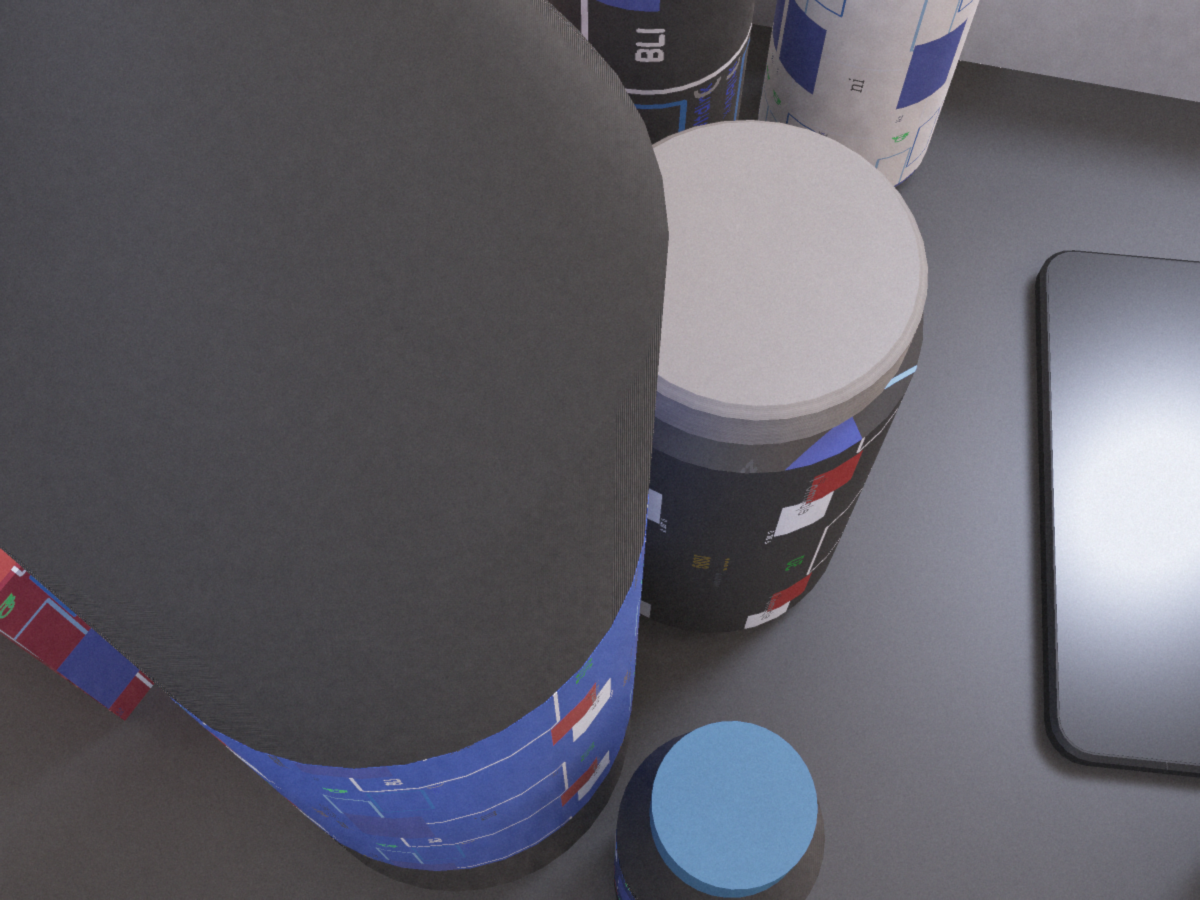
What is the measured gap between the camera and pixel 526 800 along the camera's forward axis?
26.8 centimetres

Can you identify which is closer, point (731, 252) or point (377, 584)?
point (377, 584)

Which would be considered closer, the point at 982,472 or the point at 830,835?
the point at 830,835

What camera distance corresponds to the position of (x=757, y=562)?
1.060 feet

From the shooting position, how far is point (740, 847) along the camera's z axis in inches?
9.94

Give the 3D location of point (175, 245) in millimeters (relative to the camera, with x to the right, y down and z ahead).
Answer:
(-34, -16, 114)

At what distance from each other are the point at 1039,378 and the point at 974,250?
47mm

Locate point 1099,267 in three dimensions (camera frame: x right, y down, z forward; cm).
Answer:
(14.7, -5.4, 41.5)

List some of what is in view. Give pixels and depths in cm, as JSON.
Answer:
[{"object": "jar", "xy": [771, 364], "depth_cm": 26.1}]

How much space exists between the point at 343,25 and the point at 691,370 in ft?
0.51

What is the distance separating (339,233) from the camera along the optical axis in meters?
0.12

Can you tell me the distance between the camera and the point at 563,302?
138mm

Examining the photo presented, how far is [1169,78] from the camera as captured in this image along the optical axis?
0.44m

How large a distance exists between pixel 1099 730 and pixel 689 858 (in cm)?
15.5

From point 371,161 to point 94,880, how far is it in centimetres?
29.1

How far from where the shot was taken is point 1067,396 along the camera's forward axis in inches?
15.66

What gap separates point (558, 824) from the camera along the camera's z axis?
12.35 inches

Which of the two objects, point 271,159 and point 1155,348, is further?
point 1155,348
